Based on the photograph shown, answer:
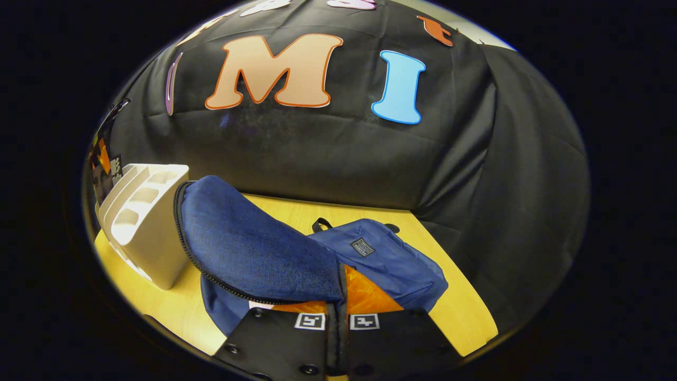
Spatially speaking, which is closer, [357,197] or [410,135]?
[410,135]

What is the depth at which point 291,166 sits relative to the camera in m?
0.52

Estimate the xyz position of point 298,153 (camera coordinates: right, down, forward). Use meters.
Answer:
(-0.127, -0.145, 0.499)

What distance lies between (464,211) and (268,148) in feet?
2.84

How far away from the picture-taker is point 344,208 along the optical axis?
0.59 meters

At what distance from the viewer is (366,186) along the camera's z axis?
57.9 cm

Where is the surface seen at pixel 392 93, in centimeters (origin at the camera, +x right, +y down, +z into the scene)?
(16.7, -36.1, 42.4)

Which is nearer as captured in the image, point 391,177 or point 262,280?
point 262,280

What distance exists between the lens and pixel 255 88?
0.36 m

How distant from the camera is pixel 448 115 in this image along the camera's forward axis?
471mm

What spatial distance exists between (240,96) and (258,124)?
0.419 feet

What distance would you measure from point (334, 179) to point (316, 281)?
0.48 metres

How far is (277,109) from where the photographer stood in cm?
41.6

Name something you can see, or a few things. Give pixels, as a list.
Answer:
- bag [394, 262]

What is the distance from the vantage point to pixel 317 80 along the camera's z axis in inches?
14.90

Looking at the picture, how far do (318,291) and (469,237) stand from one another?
86.5 cm

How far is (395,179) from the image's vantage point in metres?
0.57

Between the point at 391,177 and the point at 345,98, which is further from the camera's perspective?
the point at 391,177
